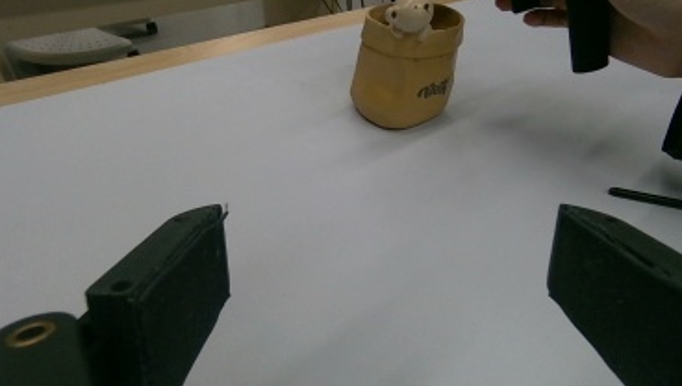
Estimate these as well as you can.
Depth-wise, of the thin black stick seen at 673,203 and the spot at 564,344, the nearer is the spot at 564,344.
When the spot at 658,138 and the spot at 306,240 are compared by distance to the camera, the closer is the spot at 306,240.
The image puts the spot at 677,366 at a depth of 7 cm.
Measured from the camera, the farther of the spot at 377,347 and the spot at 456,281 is the spot at 456,281.
